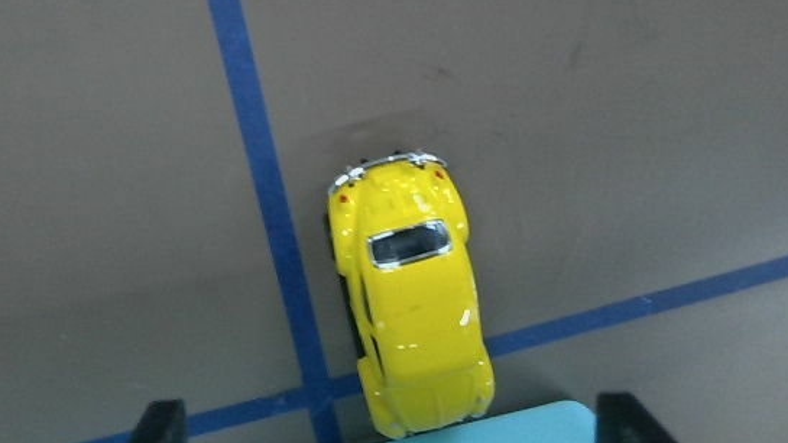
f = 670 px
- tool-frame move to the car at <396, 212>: 1 centimetre to the right / 4 centimetres up / 6 centimetres forward.
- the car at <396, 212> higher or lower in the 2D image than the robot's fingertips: Higher.
